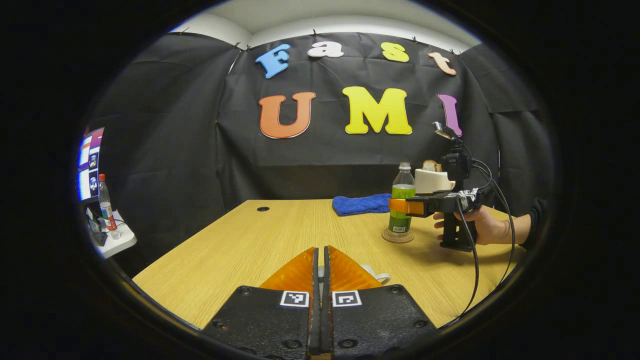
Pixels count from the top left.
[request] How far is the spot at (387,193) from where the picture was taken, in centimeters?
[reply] 72.6 cm
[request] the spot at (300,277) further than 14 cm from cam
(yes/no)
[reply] no
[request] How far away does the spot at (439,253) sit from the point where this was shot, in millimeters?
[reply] 243 mm
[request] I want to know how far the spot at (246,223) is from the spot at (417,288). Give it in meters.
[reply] 0.499 m
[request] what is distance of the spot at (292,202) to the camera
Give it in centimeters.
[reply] 71.9 cm
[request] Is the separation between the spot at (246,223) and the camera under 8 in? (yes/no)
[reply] no
